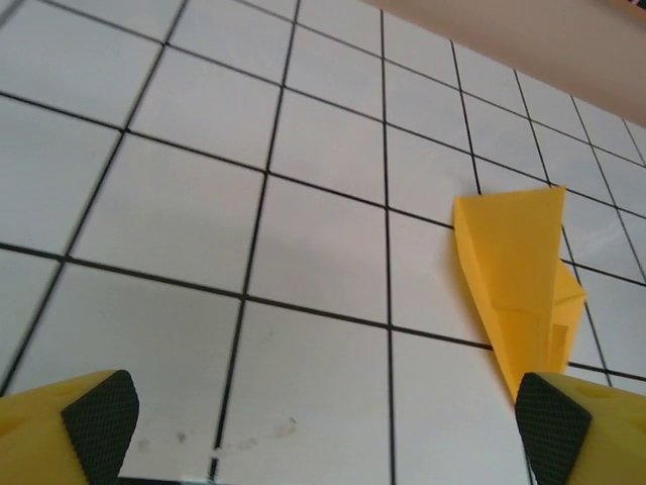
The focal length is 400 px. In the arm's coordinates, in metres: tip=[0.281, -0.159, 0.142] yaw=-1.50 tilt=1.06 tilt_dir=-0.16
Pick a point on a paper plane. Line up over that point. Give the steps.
Paper plane: at (528, 297)
Spot straight below the gripper: (223, 443)
Gap right in the picture ≈ 0.198 m
Gap up in the picture ≈ 0.098 m
Picture right, in the arm's axes = (cos(yaw), sin(yaw)) = (cos(-1.50), sin(-1.50)) = (0.071, -0.997)
Picture up, in the arm's axes = (-sin(yaw), cos(yaw)) = (0.997, 0.071)
Move = gap right × picture right + gap up × picture up = 0.198 × (0.071, -0.997) + 0.098 × (0.997, 0.071) = (0.112, -0.190) m
New position = tip + move = (0.281, -0.159) + (0.112, -0.190) = (0.393, -0.349) m
Length of the move = √(0.112² + (-0.190)²) = 0.221 m
Lined up before moving (within 0.02 m)? 0.221 ≥ 0.02, so no
